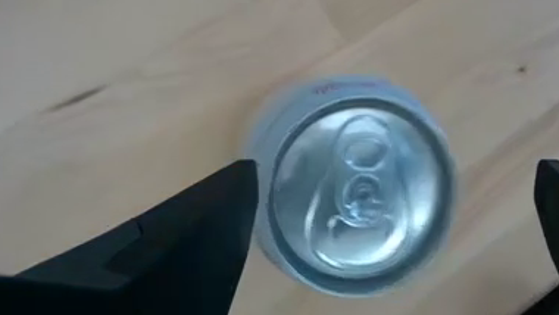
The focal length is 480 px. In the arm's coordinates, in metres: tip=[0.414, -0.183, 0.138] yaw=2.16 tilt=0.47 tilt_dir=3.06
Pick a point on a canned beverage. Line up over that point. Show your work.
Canned beverage: pixel (346, 143)
Going straight down, the gripper lands at: (363, 168)
Gap right in the image ≈ -0.005 m
Gap up in the image ≈ 0.007 m
Image right, in the arm's axes = (cos(yaw), sin(yaw)) = (cos(2.16), sin(2.16)) = (-0.556, 0.831)
Image up, in the arm's axes = (-sin(yaw), cos(yaw)) = (-0.831, -0.556)
Move = gap right × image right + gap up × image up = -0.005 × (-0.556, 0.831) + 0.007 × (-0.831, -0.556) = (-0.003, -0.008) m
Goal = tip + move = (0.414, -0.183) + (-0.003, -0.008) = (0.411, -0.191) m
Length of the move = √((-0.003)² + (-0.008)²) = 0.009 m
Lined up already (within 0.02 m)? 0.009 < 0.02, so yes
